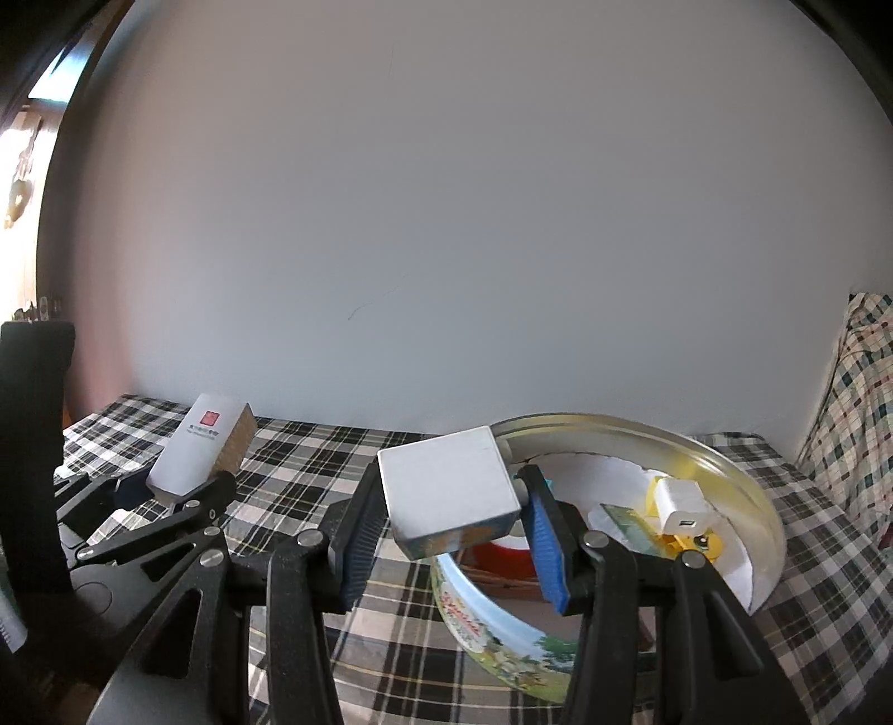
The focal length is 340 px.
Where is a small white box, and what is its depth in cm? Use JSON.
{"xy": [446, 483], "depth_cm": 9.7}
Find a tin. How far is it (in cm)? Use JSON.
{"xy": [491, 629], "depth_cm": 12.3}
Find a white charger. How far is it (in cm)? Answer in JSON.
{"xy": [684, 504], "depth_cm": 18.7}
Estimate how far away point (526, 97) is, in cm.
27.7
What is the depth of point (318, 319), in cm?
38.4
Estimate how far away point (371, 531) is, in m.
0.089
